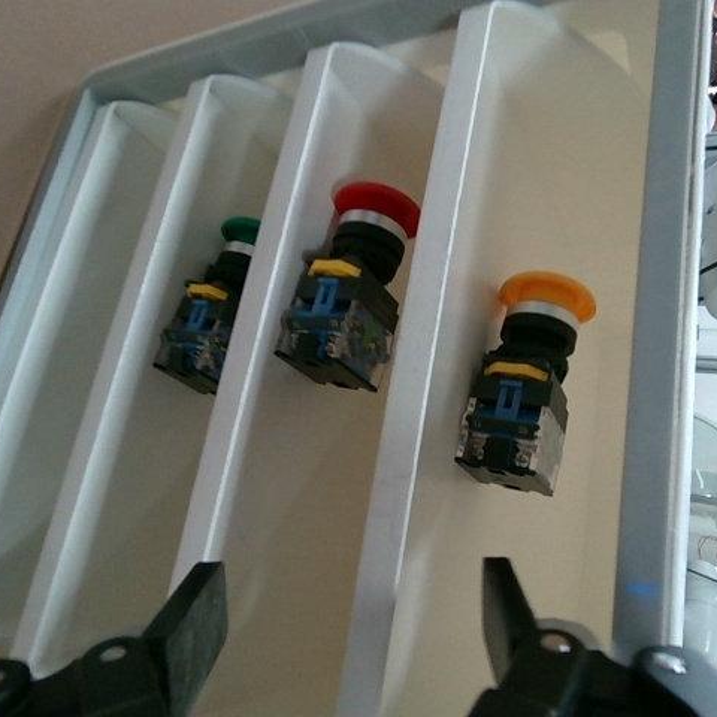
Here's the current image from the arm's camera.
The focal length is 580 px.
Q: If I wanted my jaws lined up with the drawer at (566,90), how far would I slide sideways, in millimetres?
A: 76 millimetres right or so.
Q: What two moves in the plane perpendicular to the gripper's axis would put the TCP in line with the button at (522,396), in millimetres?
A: You'd move 55 millimetres right and 48 millimetres up.
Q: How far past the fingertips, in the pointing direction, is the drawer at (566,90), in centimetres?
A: Close to 6.5 centimetres.
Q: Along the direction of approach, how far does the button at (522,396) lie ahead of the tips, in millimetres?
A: Roughly 39 millimetres ahead of the tips.
